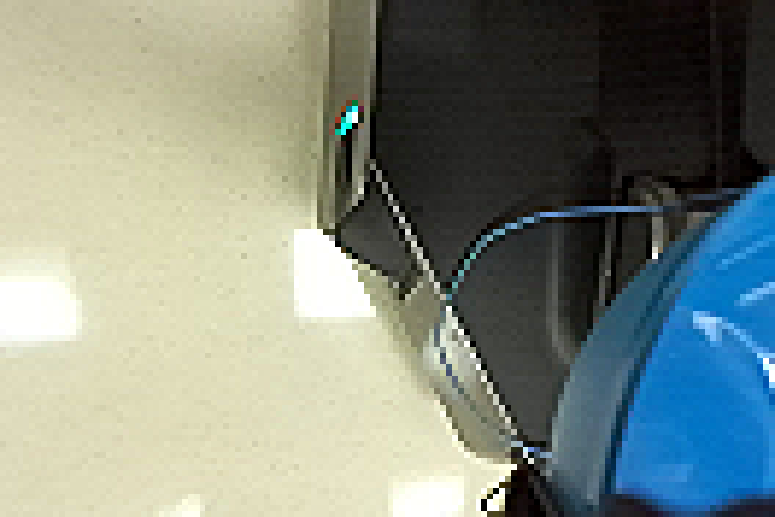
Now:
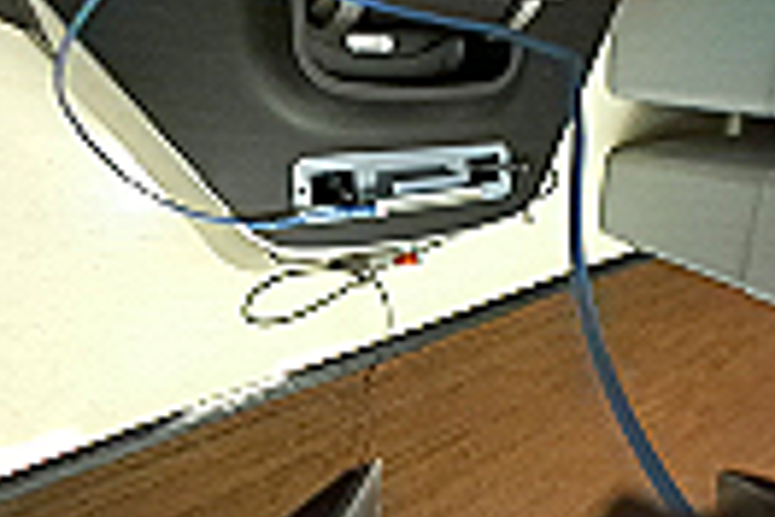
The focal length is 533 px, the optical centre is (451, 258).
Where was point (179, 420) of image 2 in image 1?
out of view
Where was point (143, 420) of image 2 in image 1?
out of view
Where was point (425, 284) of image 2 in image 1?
hidden
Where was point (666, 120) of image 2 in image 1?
out of view
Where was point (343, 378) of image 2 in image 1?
out of view
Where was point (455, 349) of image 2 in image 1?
out of view
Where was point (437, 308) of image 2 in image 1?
hidden
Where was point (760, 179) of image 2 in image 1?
out of view
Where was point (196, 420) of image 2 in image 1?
out of view
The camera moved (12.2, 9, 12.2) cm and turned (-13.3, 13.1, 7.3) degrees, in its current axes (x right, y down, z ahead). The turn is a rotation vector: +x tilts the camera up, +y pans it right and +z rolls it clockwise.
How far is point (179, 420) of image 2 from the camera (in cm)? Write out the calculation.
Match in image 1: out of view, so can't triangulate
Estimated depth ≈ 79.6 cm
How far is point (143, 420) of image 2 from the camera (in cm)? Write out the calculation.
Match in image 1: out of view, so can't triangulate
Estimated depth ≈ 76.7 cm
